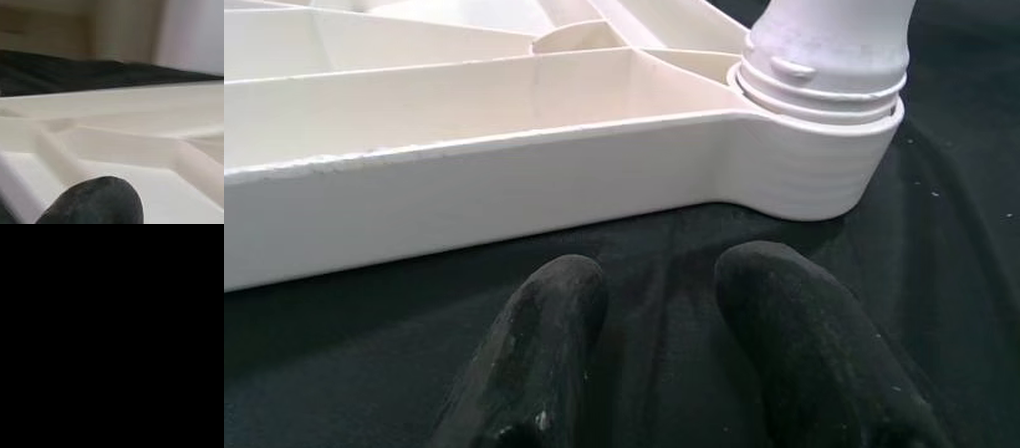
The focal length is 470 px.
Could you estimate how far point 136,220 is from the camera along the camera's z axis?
0.096 meters

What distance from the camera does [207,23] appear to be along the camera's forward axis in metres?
0.841

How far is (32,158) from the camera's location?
37.1 centimetres

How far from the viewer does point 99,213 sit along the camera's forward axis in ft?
0.270

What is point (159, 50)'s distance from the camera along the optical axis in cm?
95.4
